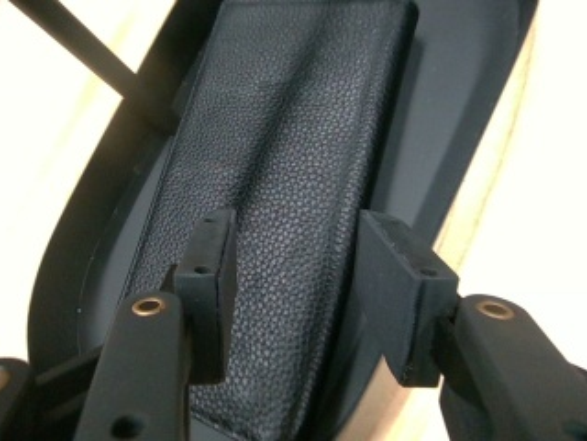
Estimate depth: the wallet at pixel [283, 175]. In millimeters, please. About 165 mm.
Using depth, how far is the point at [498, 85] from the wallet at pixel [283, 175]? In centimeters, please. roughly 9.6 cm
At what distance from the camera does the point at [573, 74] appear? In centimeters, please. Somewhere near 16.7 cm.
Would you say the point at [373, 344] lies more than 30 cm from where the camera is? No
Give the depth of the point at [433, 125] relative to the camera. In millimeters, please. Roughly 174 mm.
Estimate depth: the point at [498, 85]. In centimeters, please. Around 17.1 cm.
